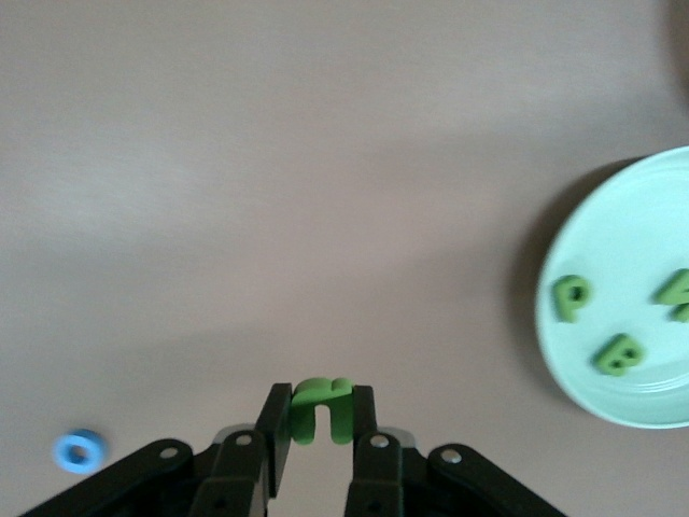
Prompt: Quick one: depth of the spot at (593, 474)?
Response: About 0.340 m

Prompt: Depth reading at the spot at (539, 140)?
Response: About 0.282 m

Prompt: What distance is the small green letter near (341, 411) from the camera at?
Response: About 0.154 m

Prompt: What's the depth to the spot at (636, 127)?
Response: About 0.282 m

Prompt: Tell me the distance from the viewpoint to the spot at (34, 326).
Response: About 0.295 m

